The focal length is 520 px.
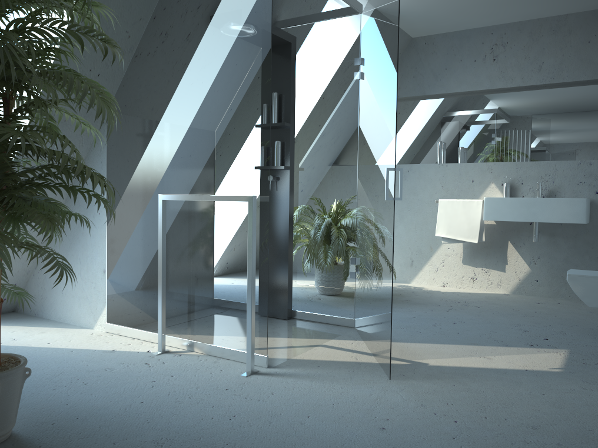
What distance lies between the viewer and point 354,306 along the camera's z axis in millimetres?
3463

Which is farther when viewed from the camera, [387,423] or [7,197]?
[387,423]

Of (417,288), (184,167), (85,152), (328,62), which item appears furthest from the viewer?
(417,288)

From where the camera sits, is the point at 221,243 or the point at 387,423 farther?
the point at 221,243

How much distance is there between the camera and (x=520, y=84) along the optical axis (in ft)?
15.6

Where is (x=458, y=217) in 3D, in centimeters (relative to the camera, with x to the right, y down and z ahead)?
(149, -6, 489)

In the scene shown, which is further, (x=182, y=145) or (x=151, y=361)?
(x=182, y=145)

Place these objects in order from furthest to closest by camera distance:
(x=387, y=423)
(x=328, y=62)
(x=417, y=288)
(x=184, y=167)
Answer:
(x=417, y=288)
(x=328, y=62)
(x=184, y=167)
(x=387, y=423)

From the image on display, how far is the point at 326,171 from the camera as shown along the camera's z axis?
354 centimetres

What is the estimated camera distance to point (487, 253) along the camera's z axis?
496 centimetres

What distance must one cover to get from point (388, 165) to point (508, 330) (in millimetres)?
1661

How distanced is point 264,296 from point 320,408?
68 cm

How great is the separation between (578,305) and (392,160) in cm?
285

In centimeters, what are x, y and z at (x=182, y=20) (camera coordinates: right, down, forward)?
(-64, -111, 284)

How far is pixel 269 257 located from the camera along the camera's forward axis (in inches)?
147

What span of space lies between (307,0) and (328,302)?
7.18 feet

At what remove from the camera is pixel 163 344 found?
2830mm

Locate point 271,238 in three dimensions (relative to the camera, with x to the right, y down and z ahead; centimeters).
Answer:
(-20, 11, 372)

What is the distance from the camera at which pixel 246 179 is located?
2.65 m

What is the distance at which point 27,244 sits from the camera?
183cm

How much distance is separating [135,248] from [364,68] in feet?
5.81

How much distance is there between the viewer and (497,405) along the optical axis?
7.15 feet

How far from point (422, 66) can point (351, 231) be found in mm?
2562
